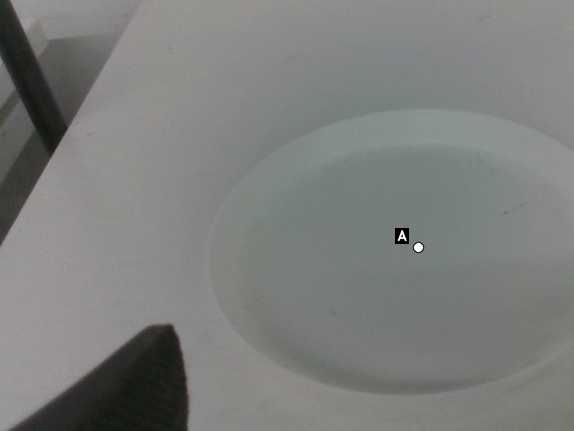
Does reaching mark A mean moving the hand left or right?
Right
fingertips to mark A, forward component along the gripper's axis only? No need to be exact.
18 cm
